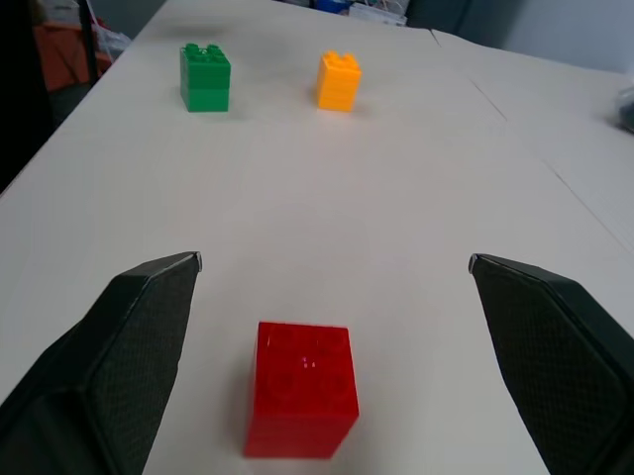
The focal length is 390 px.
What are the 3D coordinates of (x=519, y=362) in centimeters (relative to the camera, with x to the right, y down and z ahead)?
(4.2, 2.6, 7.9)

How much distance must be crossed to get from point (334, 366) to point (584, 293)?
74 mm

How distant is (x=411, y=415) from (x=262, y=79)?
0.310 meters

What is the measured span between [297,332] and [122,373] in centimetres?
7.4

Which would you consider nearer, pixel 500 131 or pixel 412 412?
pixel 412 412

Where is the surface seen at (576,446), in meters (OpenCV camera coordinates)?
(0.043, 0.034, 0.063)

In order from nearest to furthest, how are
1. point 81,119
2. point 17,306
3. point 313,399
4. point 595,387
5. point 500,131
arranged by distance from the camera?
point 595,387 < point 313,399 < point 17,306 < point 81,119 < point 500,131

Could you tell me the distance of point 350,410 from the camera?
113 millimetres

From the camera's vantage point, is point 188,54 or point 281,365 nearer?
point 281,365

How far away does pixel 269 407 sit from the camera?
110 millimetres

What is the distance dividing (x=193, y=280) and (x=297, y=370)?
45 millimetres

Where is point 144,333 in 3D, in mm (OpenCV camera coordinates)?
(-29, 17, 68)

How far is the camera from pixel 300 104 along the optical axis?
0.338 m

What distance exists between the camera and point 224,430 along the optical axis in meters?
0.137

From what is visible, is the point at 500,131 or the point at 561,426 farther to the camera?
the point at 500,131

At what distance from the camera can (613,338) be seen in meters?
0.061

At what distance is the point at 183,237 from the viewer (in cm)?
19.9

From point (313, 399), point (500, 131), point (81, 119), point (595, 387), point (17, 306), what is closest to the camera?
point (595, 387)

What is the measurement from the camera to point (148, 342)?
0.070 metres

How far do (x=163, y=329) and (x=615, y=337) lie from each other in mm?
79

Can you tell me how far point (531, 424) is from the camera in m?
0.074

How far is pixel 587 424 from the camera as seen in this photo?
6.1cm
